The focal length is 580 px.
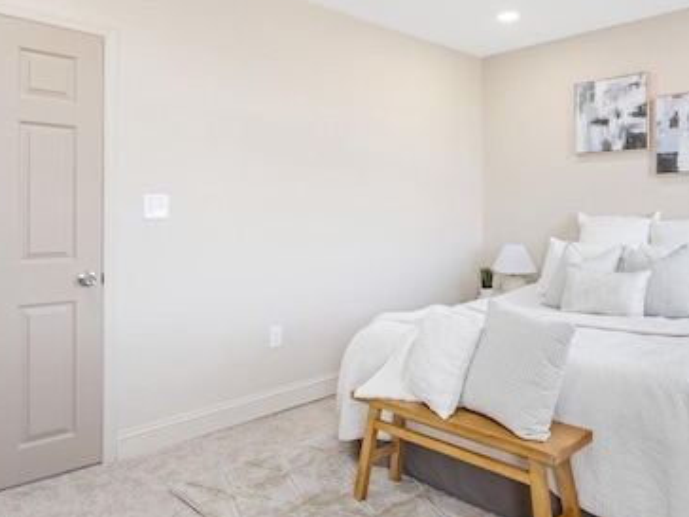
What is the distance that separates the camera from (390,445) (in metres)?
2.59

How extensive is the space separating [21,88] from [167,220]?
34.5 inches

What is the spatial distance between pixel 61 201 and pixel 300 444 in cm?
165

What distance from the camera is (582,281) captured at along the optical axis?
292 cm

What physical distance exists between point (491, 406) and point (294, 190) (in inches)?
81.3

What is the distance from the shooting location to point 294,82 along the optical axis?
3567mm

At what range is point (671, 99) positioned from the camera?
3.62 metres

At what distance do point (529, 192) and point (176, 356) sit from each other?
115 inches

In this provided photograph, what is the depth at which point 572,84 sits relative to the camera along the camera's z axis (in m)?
4.16

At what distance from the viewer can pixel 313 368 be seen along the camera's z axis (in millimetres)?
3802

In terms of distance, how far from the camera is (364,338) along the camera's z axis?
2.77m

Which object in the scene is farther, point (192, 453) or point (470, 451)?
point (192, 453)

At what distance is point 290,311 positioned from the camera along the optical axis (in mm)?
3658

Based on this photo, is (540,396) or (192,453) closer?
(540,396)

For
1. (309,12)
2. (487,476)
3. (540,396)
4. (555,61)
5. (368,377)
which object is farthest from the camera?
(555,61)

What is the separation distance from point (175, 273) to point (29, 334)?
2.32 feet

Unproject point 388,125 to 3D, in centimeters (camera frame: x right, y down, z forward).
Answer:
(33, -97, 416)

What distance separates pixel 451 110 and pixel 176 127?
235 cm

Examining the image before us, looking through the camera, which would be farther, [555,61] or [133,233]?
[555,61]

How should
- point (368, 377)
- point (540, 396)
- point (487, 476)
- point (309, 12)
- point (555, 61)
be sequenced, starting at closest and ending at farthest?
point (540, 396), point (487, 476), point (368, 377), point (309, 12), point (555, 61)

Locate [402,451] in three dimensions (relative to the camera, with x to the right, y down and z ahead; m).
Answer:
(0.27, 0.85, 2.61)

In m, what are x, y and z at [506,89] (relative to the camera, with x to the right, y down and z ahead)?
(1.36, -1.41, 4.63)

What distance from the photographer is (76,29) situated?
2758 mm
